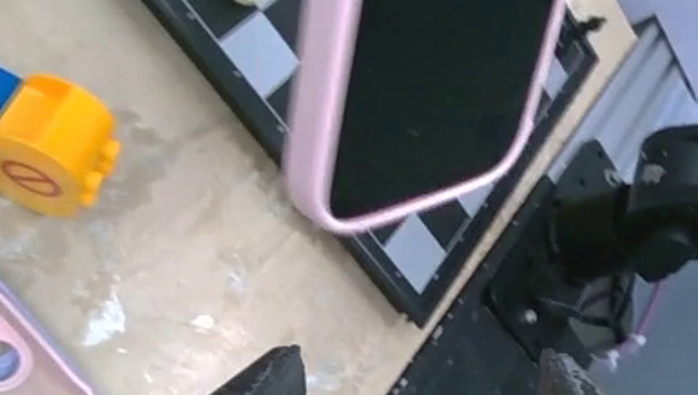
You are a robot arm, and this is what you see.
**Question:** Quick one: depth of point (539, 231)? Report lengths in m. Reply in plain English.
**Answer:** The z-distance from the camera to point (539, 231) is 0.55 m.

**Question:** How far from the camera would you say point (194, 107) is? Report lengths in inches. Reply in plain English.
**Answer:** The estimated depth of point (194, 107) from the camera is 17 in.

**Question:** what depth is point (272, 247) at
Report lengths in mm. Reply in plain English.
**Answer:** Point (272, 247) sits 428 mm from the camera.

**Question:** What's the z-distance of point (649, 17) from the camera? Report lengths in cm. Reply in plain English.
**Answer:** In camera coordinates, point (649, 17) has a depth of 75 cm.

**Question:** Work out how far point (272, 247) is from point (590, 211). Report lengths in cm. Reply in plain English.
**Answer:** From point (272, 247) to point (590, 211) it is 24 cm.

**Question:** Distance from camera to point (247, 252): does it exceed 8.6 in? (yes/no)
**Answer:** Yes.

